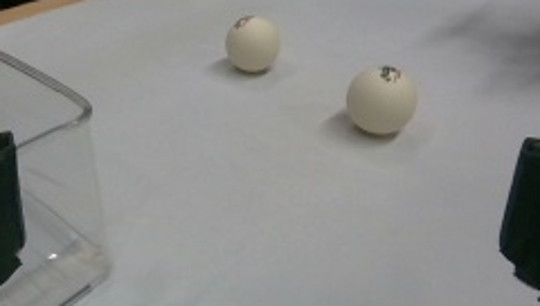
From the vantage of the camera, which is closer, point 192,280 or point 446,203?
point 192,280

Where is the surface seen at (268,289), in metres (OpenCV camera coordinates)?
(-0.001, 0.056, 0.206)

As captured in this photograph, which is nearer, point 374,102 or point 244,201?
point 244,201

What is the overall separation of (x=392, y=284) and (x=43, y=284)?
140 millimetres

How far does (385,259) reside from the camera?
0.224 metres

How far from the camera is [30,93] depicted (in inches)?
7.35

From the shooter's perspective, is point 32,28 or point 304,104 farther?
point 32,28

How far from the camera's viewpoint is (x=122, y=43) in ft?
1.307

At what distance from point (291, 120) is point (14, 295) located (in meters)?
0.193

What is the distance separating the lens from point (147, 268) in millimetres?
208

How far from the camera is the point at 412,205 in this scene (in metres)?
0.254

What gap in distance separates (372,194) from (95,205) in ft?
0.470

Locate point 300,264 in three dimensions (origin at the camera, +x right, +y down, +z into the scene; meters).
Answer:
(0.013, 0.048, 0.217)

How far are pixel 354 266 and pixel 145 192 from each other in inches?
4.27

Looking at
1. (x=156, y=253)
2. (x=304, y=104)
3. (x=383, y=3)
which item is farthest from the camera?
(x=383, y=3)

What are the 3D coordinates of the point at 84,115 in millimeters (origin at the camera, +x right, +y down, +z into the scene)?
(-61, -12, 156)

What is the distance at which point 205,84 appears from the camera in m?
0.347

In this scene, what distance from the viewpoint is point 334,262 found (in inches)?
8.66

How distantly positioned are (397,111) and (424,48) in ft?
0.524

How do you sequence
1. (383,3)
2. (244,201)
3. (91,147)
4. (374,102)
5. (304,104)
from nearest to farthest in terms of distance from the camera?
1. (91,147)
2. (244,201)
3. (374,102)
4. (304,104)
5. (383,3)

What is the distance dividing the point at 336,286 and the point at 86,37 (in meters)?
0.313

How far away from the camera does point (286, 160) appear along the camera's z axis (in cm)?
27.9

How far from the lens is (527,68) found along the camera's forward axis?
391 mm
